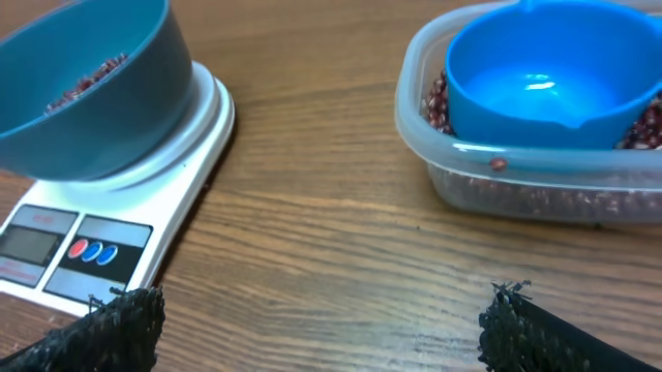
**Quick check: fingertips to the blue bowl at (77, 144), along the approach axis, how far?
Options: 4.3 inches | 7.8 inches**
4.3 inches

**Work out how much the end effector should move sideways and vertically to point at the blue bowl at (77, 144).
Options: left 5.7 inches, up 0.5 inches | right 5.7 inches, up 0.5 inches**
left 5.7 inches, up 0.5 inches

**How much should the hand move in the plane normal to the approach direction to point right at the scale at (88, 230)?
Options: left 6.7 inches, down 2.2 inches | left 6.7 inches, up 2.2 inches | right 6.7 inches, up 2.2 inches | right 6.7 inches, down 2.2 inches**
left 6.7 inches, down 2.2 inches

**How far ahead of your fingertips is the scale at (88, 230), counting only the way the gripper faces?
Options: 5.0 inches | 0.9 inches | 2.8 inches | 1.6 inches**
5.0 inches

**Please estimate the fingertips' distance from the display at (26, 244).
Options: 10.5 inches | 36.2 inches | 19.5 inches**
10.5 inches

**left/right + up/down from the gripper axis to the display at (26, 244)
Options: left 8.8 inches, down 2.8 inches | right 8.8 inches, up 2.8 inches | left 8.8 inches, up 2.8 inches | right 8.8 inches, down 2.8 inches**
left 8.8 inches, down 2.8 inches

